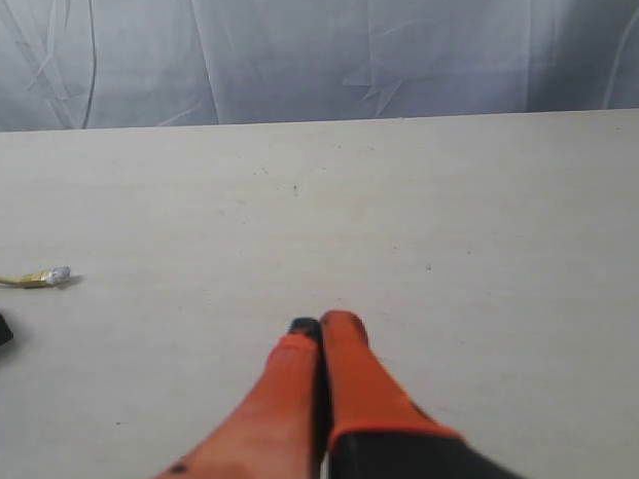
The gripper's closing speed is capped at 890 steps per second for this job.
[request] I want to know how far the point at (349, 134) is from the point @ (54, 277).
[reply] around 15.2 inches
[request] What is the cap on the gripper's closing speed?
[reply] The closing speed is capped at 890 steps per second.
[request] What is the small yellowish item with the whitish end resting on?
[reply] On the pale tabletop.
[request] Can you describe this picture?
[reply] An orange-red and black gripper reaches over a mostly bare, pale tabletop, with a yellowish item with a whitish end and a dark object at the left edge and a grey-blue sheet behind.
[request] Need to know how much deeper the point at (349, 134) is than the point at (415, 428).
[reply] around 23.2 inches
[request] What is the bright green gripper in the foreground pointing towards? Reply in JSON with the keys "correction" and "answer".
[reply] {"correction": "The gripper is orange-red and black, not bright green.", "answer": "It points out over the pale tabletop."}
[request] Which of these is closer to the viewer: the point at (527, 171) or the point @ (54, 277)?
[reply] the point @ (54, 277)
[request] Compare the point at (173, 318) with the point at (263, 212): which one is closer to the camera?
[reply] the point at (173, 318)
